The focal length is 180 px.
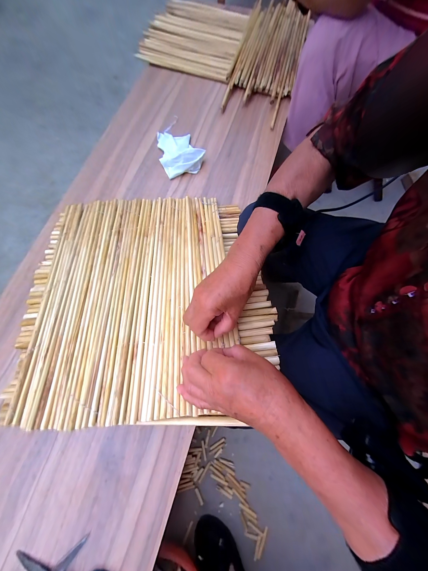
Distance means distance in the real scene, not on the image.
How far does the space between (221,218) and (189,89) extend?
444 millimetres

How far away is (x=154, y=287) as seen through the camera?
0.343 meters

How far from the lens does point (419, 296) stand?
6.48 inches

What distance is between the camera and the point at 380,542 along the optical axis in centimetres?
13.2

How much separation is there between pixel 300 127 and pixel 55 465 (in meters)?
0.956

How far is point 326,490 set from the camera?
5.97 inches

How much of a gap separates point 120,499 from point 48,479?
0.426 feet

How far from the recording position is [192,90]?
54.0cm

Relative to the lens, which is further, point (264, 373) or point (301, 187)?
point (301, 187)

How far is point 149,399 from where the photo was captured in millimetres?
249

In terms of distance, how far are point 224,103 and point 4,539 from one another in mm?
1014

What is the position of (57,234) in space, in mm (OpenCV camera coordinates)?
(-360, -116, 426)

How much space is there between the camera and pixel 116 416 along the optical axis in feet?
0.772

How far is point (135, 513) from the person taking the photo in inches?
12.14

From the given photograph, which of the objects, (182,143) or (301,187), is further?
(182,143)

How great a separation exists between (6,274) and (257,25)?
1.164 meters

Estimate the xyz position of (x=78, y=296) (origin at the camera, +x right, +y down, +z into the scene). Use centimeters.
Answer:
(-25.3, 2.0, 34.5)

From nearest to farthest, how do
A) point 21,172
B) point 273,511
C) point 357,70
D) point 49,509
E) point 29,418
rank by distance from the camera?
point 29,418, point 49,509, point 357,70, point 273,511, point 21,172

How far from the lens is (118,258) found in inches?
14.87

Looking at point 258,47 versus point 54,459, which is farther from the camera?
point 258,47

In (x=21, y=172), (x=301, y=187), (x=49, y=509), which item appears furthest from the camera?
(x=21, y=172)

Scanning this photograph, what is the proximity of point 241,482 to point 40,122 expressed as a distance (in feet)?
5.441

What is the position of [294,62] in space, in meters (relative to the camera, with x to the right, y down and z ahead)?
(0.233, -0.643, 0.533)
